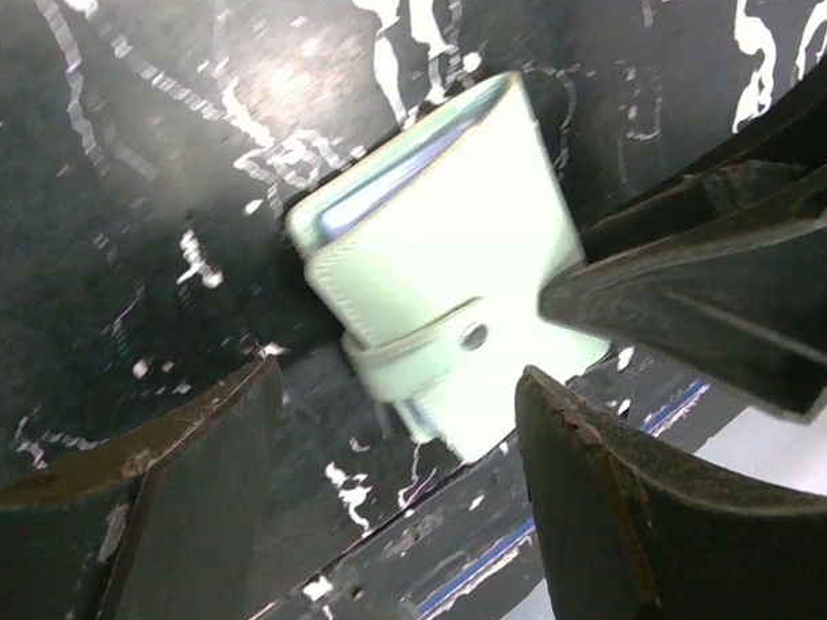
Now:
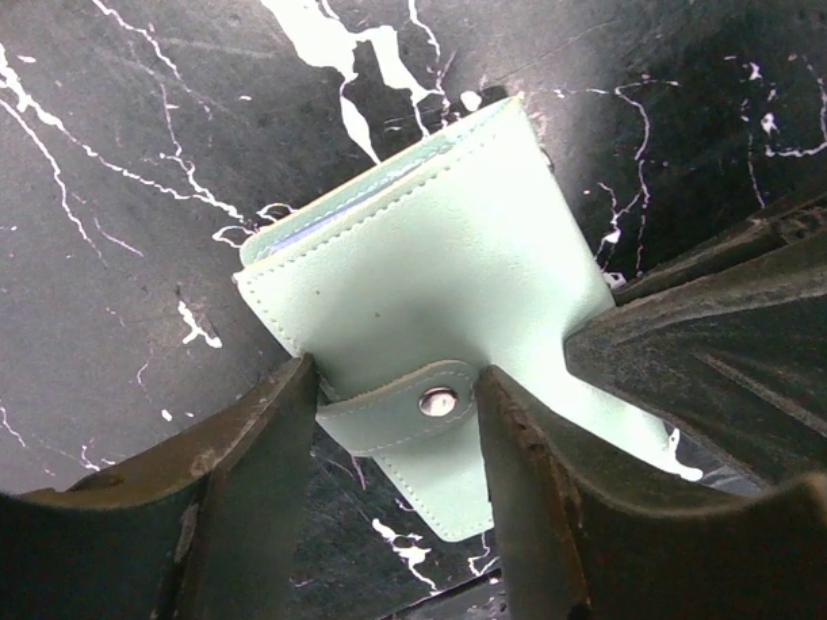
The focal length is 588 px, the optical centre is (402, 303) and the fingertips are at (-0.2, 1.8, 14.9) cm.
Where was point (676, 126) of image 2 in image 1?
[587, 106]
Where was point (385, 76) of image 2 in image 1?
[413, 29]
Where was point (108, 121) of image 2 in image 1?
[153, 15]
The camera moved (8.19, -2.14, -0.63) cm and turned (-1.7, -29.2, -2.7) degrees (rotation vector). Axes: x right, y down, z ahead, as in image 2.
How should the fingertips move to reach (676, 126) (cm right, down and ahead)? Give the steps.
Match in image 1: (587, 106)
Lens distortion: small
Without the rotation = (587, 106) rotated by (1.7, 29.2, 2.7) degrees = (1048, 24)
Disparity in x = 1048 - 676 = 372 px
Pixels from centre = 1048 - 402 = 646 px
Depth = (focal length * move right - pixels from centre * move ahead) / disparity = (588 * 8.19 - 646 * (-0.63)) / 372 = (4815.72 - (-406.98)) / 372 = 5222.7 / 372 = 14.0 cm
Right of the camera = (x - centre x) * depth / focal length = (676 - 402) * 14.0 / 588 = 6.5 cm
Down from the camera = (y - centre y) * depth / focal length = (126 - 303) * 14.0 / 588 = -4.2 cm
From the fingertips = (right, down, depth) - fingertips = (6.5, -4.2, 14.0) - (-0.2, 1.8, 14.9) = (6.7, -6.0, -0.9) cm
Between the fingers? no
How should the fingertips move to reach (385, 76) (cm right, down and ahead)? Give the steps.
Match in image 1: (413, 29)
Lens distortion: small
Without the rotation = (413, 29) rotated by (1.7, 29.2, 2.7) degrees = (765, -32)
Disparity in x = 765 - 385 = 380 px
Pixels from centre = 765 - 402 = 363 px
Depth = (focal length * move right - pixels from centre * move ahead) / disparity = (588 * 8.19 - 363 * (-0.63)) / 380 = (4815.72 - (-228.69)) / 380 = 5044.41 / 380 = 13.3 cm
Right of the camera = (x - centre x) * depth / focal length = (385 - 402) * 13.3 / 588 = -0.4 cm
Down from the camera = (y - centre y) * depth / focal length = (76 - 303) * 13.3 / 588 = -5.1 cm
From the fingertips = (right, down, depth) - fingertips = (-0.4, -5.1, 13.3) - (-0.2, 1.8, 14.9) = (-0.2, -6.9, -1.6) cm
Between the fingers? no
